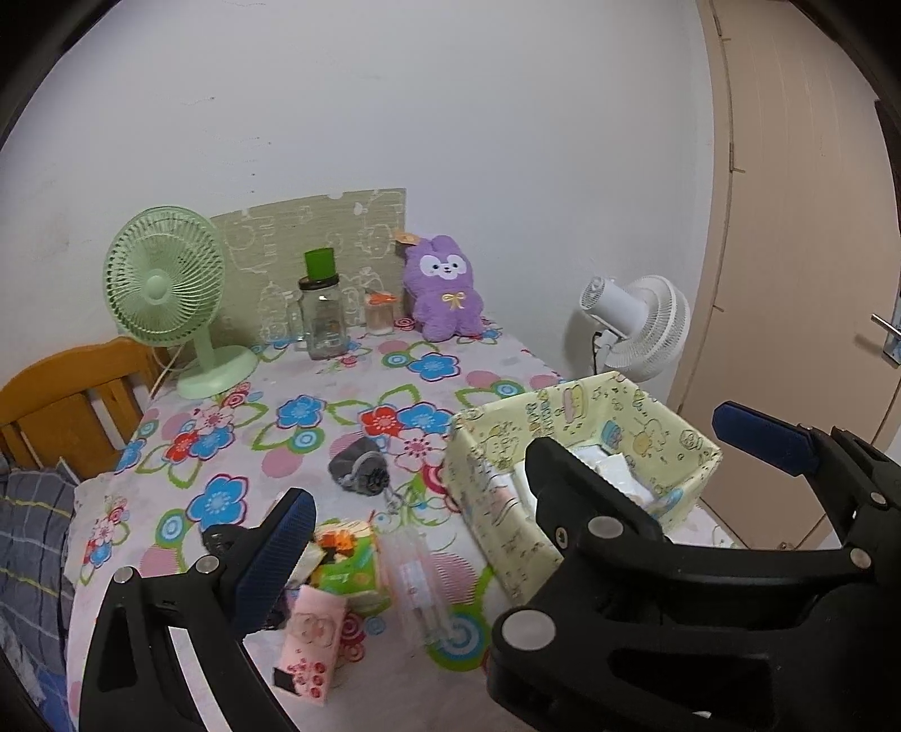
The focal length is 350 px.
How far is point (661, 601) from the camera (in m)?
0.044
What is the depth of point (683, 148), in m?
0.720
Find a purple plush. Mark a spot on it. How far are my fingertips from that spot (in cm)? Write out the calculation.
Where the fingertips would meet: at (453, 484), depth ≈ 13.1 cm
Purple plush: at (439, 270), depth ≈ 62.0 cm
Forward = object depth - fingertip depth = 62.0 - 13.1 = 48.9 cm
Right of the fingertips ≈ -2.7 cm
Down from the fingertips ≈ -26.5 cm
Total distance = √(forward² + right² + down²) = √(48.9² + (-2.7)² + (-26.5)²) = 55.7 cm
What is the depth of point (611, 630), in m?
0.038
